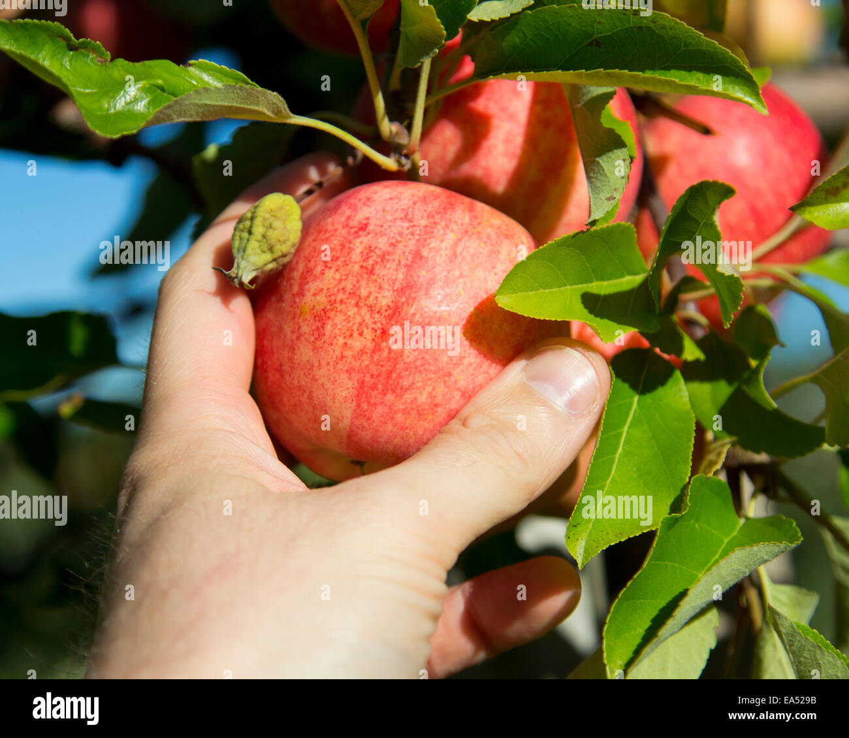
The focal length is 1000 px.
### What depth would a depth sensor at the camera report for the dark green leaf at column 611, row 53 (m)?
0.231 metres.

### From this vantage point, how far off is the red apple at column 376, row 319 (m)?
0.244 metres.

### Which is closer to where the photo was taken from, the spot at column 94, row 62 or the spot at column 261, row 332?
The spot at column 94, row 62.

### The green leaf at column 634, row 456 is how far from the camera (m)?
0.241 metres.

